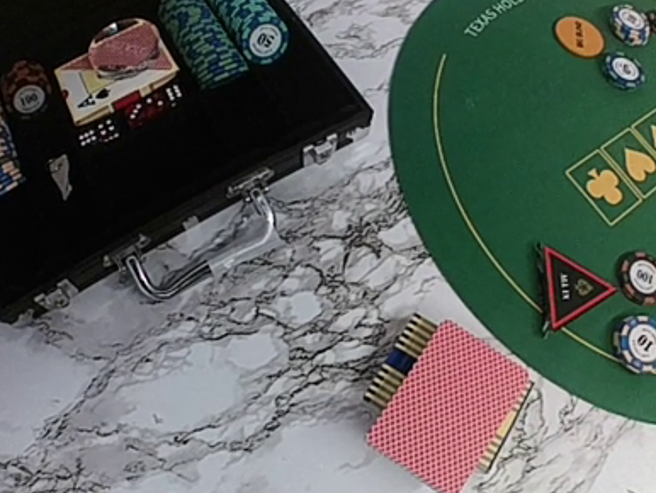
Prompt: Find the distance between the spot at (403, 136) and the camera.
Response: It's 429 mm away.

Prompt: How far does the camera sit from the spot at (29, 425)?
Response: Roughly 345 mm from the viewpoint.

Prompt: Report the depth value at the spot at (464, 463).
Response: It's about 305 mm away.

